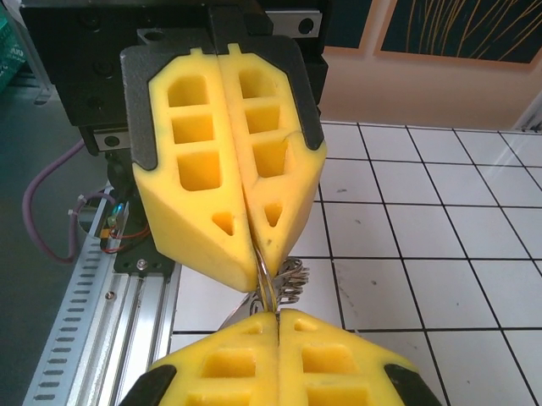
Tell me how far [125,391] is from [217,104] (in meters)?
0.351

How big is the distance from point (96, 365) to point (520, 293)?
0.529m

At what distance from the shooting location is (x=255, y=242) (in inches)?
3.19

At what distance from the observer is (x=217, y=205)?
0.260 ft

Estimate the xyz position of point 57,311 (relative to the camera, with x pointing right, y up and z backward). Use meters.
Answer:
(-0.242, -0.119, -0.376)

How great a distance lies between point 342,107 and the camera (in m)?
0.706

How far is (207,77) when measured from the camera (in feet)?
0.295

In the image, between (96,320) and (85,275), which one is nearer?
(96,320)

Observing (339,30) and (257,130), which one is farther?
(339,30)

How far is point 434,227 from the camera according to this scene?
50.6 cm

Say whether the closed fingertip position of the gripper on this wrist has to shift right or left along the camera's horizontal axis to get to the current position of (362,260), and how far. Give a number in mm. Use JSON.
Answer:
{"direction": "right", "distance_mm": 124}

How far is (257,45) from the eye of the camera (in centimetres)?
9.8

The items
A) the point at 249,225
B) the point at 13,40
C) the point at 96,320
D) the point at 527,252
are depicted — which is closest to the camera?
the point at 249,225

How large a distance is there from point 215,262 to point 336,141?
1.854ft

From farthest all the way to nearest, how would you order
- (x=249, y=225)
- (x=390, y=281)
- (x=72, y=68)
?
(x=390, y=281) > (x=72, y=68) > (x=249, y=225)

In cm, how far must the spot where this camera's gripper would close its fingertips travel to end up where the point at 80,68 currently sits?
10.1

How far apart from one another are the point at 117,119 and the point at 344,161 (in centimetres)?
49.6

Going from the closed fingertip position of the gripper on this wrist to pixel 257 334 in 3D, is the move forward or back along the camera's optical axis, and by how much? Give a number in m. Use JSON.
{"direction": "back", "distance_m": 0.017}

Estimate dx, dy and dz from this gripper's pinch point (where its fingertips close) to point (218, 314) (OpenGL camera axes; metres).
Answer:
(-0.063, -0.092, -0.298)

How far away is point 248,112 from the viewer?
0.296 ft

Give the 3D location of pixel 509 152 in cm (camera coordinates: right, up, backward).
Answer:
(46.4, 10.5, -64.4)

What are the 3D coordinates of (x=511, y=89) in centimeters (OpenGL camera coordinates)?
(50.6, 24.7, -69.7)

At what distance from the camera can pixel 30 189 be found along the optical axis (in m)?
0.321

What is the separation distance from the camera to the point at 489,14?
1.918ft

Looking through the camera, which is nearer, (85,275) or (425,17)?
(85,275)

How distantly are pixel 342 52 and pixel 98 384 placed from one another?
63.1cm

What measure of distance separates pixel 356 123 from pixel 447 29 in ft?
0.739
